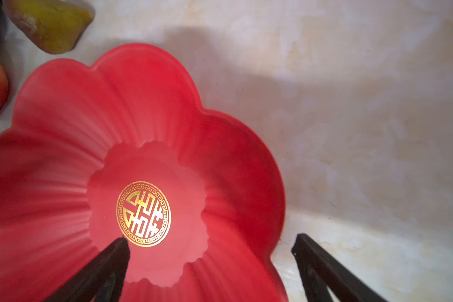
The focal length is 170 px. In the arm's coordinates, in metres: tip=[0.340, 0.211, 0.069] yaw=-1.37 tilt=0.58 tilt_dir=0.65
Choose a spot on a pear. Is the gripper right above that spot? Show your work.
Pear: pixel (52, 22)
Where the gripper would land: (226, 220)
Gap right in the picture: about -0.166 m
Gap up in the picture: about 0.163 m
Picture right, in the arm's axes = (cos(yaw), sin(yaw)) = (cos(-1.37), sin(-1.37)) = (0.199, -0.980)
Picture up, in the arm's axes = (-sin(yaw), cos(yaw)) = (0.980, 0.199)
Move = gap right * picture right + gap up * picture up = -0.166 * (0.199, -0.980) + 0.163 * (0.980, 0.199) = (0.127, 0.195) m
Goal = tip + move = (0.340, 0.211) + (0.127, 0.195) = (0.467, 0.406) m
Length of the move = sqrt(0.127^2 + 0.195^2) = 0.233 m
Lined up (within 0.02 m)? 0.233 >= 0.02, so no
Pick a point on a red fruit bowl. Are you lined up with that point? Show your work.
Red fruit bowl: pixel (114, 159)
Where the gripper would land: (226, 220)
Gap right in the picture: about -0.118 m
Gap up in the picture: about 0.042 m
Picture right, in the arm's axes = (cos(yaw), sin(yaw)) = (cos(-1.37), sin(-1.37)) = (0.199, -0.980)
Picture up, in the arm's axes = (-sin(yaw), cos(yaw)) = (0.980, 0.199)
Move = gap right * picture right + gap up * picture up = -0.118 * (0.199, -0.980) + 0.042 * (0.980, 0.199) = (0.018, 0.124) m
Goal = tip + move = (0.340, 0.211) + (0.018, 0.124) = (0.358, 0.335) m
Length of the move = sqrt(0.018^2 + 0.124^2) = 0.125 m
Lined up (within 0.02 m)? 0.125 >= 0.02, so no
